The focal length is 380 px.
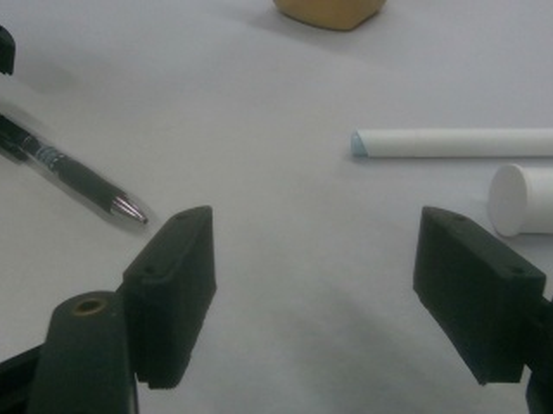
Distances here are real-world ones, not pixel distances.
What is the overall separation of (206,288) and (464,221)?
0.206 ft

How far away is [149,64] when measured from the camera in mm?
249

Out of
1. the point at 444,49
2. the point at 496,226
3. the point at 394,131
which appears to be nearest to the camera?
the point at 496,226

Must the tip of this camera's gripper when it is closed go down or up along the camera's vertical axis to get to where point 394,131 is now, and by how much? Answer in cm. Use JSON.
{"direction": "up", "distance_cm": 4.1}

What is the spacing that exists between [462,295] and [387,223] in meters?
0.07

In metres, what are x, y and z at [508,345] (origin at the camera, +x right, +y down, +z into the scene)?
(0.043, 0.026, 0.068)

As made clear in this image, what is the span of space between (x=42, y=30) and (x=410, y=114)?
287mm

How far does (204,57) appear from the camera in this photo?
9.84 inches

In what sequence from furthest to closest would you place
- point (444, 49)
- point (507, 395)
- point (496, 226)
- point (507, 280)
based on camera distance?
point (444, 49) > point (496, 226) > point (507, 395) > point (507, 280)

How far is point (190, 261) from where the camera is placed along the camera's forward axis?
78 millimetres

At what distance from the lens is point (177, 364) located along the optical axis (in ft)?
0.23

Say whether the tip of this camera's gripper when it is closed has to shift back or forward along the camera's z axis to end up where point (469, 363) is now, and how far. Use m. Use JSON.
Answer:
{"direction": "back", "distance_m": 0.037}

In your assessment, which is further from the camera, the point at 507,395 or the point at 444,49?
the point at 444,49

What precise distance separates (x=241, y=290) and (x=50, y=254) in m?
0.08

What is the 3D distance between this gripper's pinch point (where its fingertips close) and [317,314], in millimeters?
35

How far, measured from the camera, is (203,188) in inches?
6.78

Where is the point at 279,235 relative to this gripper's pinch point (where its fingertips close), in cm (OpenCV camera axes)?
(-1.0, 0.5, 4.0)

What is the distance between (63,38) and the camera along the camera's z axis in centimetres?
28.4

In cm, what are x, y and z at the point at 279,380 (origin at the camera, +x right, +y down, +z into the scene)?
(0.1, 5.4, 11.7)

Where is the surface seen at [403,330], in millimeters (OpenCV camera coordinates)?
(42, 41, 124)

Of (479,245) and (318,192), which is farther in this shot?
(318,192)

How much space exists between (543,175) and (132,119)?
0.20m

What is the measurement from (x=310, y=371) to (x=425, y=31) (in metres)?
0.23

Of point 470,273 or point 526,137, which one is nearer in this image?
point 470,273

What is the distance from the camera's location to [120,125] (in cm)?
20.8

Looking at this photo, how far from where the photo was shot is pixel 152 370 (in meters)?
0.07

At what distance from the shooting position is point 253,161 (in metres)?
0.18
